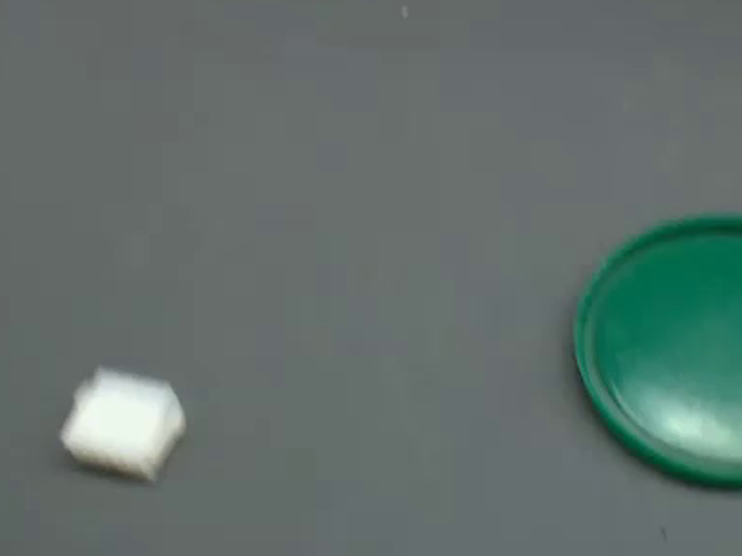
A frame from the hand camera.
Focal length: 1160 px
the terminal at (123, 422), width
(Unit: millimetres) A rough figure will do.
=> 31
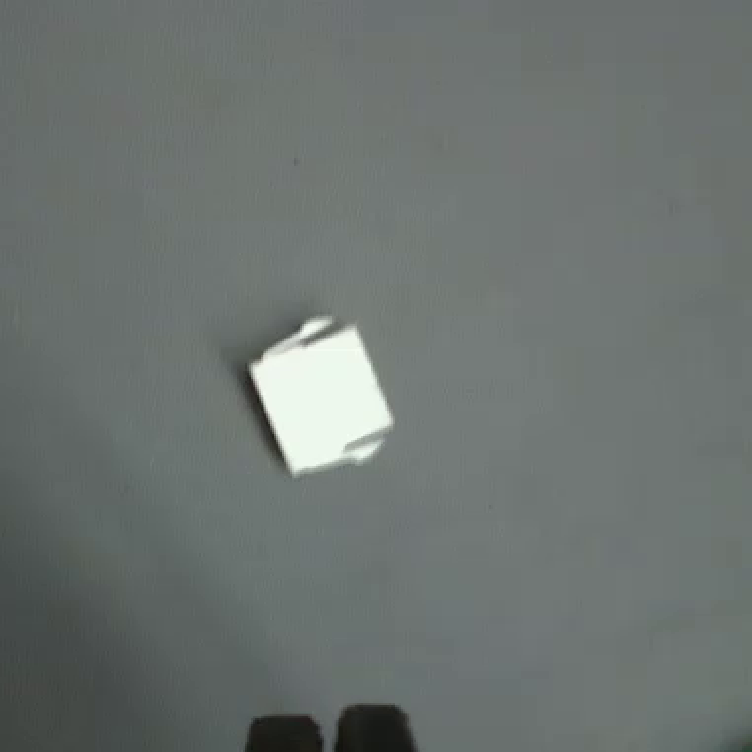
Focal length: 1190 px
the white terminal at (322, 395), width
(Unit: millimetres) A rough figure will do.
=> 26
